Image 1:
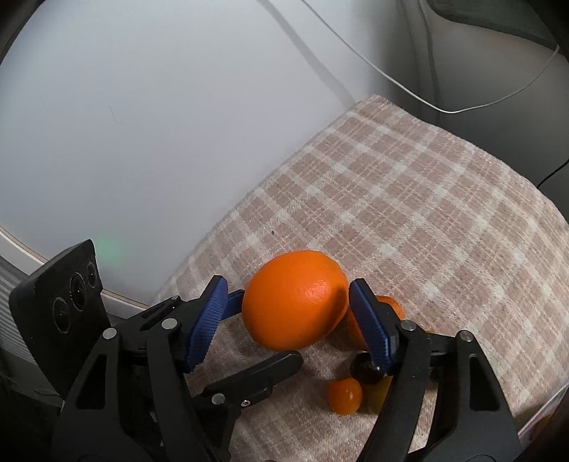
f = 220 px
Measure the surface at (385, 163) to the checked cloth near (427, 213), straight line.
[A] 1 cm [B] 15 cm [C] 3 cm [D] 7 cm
D
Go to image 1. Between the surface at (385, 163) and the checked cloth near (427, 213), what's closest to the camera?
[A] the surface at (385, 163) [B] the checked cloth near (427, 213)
B
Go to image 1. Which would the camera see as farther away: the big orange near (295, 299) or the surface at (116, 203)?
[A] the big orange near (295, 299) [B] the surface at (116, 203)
B
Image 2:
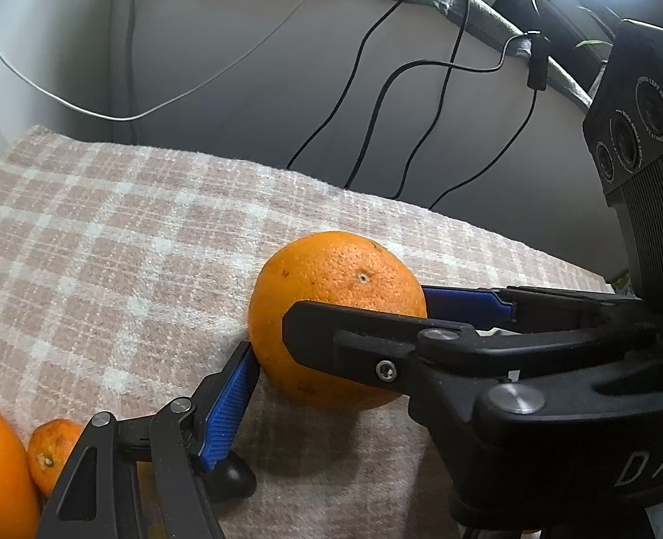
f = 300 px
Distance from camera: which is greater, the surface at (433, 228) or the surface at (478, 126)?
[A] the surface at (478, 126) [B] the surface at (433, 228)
A
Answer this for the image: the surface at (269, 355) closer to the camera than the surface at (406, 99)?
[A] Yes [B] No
A
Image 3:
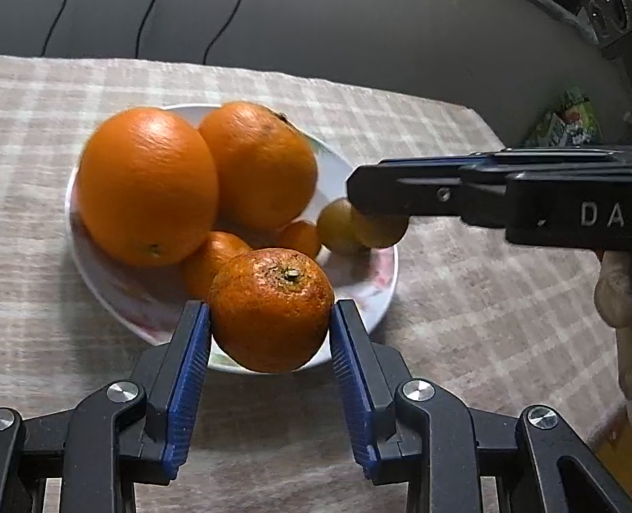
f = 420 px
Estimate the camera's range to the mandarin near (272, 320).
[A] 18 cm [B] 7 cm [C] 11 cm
C
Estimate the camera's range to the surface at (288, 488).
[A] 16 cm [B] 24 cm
A
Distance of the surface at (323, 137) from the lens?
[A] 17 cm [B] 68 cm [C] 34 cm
C
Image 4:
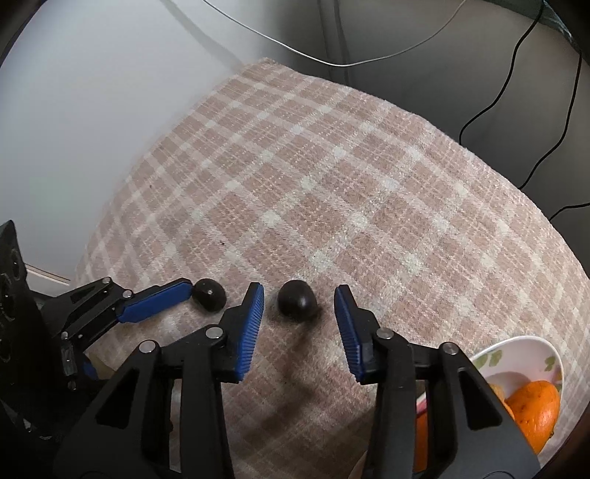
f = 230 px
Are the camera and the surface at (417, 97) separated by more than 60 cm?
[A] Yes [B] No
B
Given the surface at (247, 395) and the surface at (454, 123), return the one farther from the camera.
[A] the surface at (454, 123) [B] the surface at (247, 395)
A
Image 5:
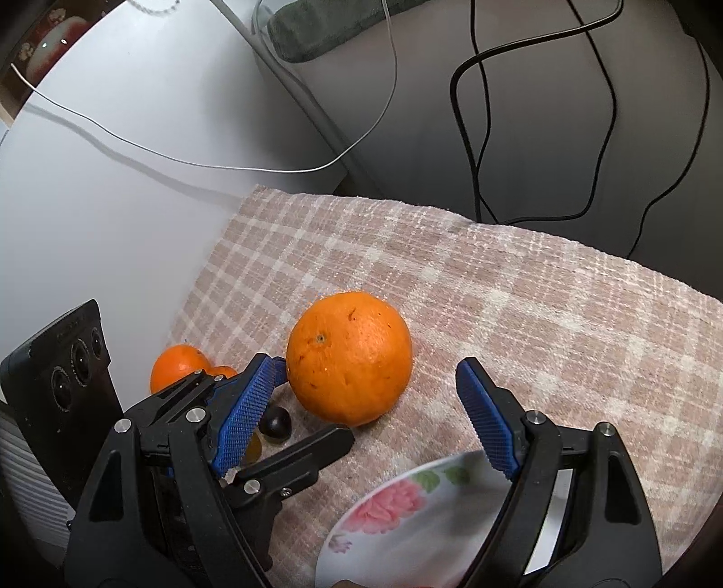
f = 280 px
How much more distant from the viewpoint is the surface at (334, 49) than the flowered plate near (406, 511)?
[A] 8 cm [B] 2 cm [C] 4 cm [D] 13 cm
D
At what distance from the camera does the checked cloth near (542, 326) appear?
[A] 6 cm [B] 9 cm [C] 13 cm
C
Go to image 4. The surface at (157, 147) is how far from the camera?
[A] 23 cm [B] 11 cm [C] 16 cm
A
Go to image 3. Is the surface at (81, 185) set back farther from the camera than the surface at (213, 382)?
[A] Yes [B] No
B
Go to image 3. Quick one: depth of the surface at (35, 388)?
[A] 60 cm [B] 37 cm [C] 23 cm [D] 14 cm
D
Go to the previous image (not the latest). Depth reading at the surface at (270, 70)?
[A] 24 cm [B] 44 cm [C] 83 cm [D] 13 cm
A
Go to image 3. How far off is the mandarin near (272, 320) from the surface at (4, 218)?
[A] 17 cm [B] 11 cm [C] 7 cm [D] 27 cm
A
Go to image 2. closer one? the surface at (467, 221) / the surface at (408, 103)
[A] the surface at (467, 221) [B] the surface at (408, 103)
B
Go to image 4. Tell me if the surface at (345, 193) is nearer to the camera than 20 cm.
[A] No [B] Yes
B
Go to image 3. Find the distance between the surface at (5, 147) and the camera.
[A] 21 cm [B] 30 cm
A
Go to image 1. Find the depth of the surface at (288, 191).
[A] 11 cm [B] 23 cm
B
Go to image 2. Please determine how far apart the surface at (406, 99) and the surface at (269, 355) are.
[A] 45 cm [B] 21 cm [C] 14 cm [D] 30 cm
D
